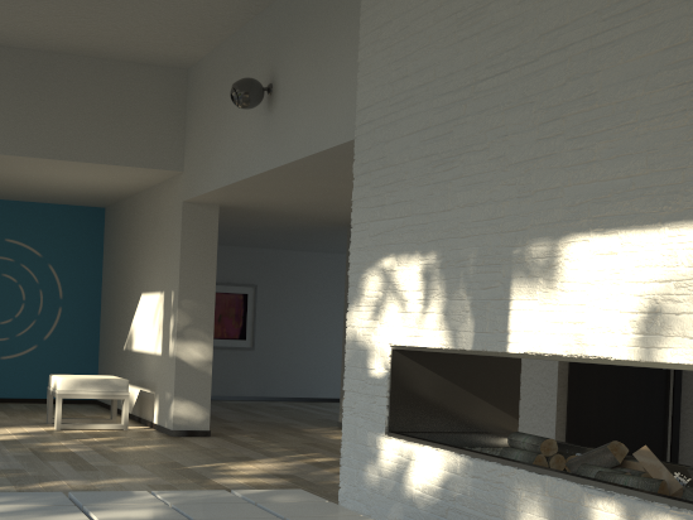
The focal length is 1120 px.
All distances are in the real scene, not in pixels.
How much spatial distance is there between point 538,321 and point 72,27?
17.6 feet

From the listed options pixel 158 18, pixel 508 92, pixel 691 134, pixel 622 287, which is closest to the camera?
pixel 691 134

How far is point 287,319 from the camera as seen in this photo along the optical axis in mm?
14397

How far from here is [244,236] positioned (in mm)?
12601

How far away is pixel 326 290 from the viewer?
14625 mm

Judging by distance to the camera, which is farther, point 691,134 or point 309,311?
point 309,311

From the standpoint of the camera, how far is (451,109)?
15.2 feet

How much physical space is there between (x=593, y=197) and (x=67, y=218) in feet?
31.0

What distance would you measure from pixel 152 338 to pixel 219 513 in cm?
646

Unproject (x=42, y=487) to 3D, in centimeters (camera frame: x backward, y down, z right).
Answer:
(-606, 126, -168)

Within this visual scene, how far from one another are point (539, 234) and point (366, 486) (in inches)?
68.6

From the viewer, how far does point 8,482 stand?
6183mm

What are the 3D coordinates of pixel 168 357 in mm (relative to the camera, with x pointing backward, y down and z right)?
(-9429, 831, -1513)

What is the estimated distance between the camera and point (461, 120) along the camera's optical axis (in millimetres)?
4548

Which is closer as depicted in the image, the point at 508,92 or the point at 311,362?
the point at 508,92

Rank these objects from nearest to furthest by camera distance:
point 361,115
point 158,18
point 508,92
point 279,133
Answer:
point 508,92
point 361,115
point 279,133
point 158,18

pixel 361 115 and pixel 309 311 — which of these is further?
pixel 309 311

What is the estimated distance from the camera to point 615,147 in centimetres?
361

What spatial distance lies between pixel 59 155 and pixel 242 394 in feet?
19.3

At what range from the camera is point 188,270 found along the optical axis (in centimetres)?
928

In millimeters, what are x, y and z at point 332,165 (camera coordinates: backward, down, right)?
(-6964, -577, -88)

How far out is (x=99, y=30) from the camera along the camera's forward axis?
8.24 metres

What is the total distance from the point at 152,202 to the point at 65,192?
1.31 meters
